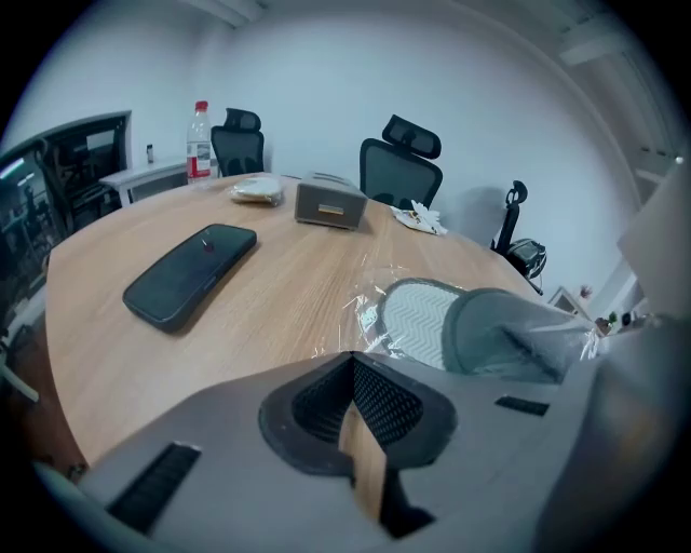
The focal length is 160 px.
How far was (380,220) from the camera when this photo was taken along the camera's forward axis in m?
0.403

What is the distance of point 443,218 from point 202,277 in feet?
5.158

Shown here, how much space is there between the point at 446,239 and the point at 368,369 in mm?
506

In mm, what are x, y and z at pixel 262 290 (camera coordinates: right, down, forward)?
(-78, 14, 139)

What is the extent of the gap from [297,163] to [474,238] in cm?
175.3

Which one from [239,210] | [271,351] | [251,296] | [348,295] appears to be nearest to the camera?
[271,351]

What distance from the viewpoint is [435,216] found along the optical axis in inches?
17.84

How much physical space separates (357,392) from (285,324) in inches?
2.84

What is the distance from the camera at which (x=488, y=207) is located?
110.3 centimetres

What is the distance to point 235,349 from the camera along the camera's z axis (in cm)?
9.2

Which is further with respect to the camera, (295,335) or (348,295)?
(348,295)

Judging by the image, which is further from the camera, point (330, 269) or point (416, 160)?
point (416, 160)

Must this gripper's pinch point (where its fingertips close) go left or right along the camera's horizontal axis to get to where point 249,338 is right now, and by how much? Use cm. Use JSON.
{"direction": "left", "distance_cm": 7.8}

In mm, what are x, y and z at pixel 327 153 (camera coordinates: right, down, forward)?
(-171, -1016, 1186)

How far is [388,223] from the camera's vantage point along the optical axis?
408mm

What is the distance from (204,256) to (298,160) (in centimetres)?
153.3

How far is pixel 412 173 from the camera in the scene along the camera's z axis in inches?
31.73

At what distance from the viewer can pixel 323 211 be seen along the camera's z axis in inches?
10.14

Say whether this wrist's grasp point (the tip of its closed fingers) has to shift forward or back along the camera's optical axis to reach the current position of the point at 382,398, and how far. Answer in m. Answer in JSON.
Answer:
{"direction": "back", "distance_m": 0.036}

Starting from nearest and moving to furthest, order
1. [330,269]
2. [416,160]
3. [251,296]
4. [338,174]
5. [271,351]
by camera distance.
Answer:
[271,351]
[251,296]
[330,269]
[416,160]
[338,174]

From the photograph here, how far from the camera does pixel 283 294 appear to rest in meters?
0.142

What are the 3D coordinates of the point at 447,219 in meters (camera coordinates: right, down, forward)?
(0.868, -0.477, 1.257)

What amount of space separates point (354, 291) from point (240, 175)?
664mm

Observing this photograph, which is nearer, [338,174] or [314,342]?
[314,342]

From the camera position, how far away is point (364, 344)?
0.403 ft

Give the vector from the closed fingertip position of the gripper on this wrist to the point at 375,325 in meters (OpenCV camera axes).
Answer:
(0.016, -0.008, 0.031)

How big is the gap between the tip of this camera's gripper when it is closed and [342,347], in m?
0.014
